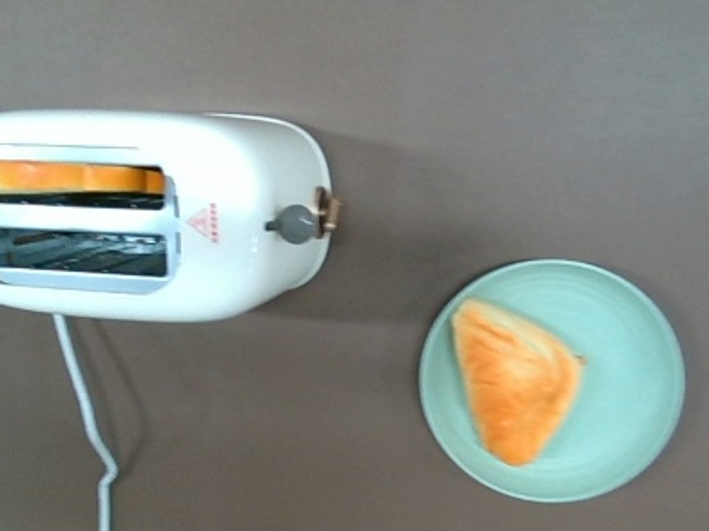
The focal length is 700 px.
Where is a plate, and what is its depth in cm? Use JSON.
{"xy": [621, 424], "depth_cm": 55.3}
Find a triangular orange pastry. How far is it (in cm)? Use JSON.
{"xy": [519, 370], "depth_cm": 51.8}
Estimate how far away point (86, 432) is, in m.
0.657
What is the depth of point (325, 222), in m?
0.520
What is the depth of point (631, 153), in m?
0.511
